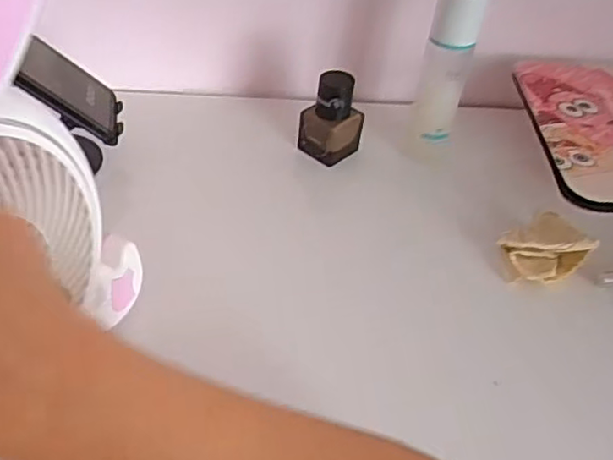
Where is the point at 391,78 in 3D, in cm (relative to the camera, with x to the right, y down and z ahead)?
(9.3, -17.0, 71.4)

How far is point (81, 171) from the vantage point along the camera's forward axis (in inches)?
14.65

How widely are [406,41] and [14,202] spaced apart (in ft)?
1.538

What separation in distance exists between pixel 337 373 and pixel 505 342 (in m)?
0.210

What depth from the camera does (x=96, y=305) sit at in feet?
1.402

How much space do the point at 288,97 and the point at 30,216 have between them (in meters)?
0.382

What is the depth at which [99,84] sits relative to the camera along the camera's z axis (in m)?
0.580

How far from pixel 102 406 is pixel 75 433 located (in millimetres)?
13

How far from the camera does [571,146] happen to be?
0.577m

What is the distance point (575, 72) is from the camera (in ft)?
2.221

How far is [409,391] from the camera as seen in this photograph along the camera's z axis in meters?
0.815

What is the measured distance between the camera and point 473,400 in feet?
2.548

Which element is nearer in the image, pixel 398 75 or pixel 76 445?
pixel 76 445

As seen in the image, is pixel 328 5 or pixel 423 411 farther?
pixel 423 411

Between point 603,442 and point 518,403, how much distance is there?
91 millimetres

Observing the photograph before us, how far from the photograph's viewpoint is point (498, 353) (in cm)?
73.7

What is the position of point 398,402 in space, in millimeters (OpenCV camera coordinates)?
(116, 222, 828)

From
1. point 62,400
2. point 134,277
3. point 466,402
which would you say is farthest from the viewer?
point 466,402

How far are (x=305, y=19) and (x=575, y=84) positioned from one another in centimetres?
28.0

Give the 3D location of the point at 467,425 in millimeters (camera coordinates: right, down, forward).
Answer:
(192, 236, 788)

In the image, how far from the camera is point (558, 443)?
721 millimetres

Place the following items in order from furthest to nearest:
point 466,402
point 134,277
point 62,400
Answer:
point 466,402
point 134,277
point 62,400

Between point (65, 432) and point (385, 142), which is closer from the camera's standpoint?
point (65, 432)
